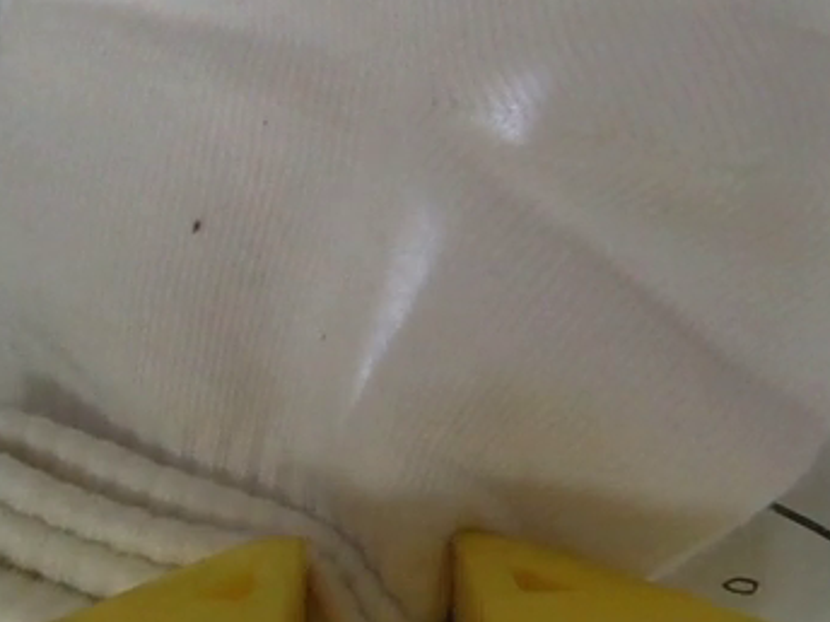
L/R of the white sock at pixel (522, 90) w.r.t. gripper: right
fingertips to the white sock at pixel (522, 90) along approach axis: 1 centimeter
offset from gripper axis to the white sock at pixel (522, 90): right 1.2 cm and up 4.7 cm
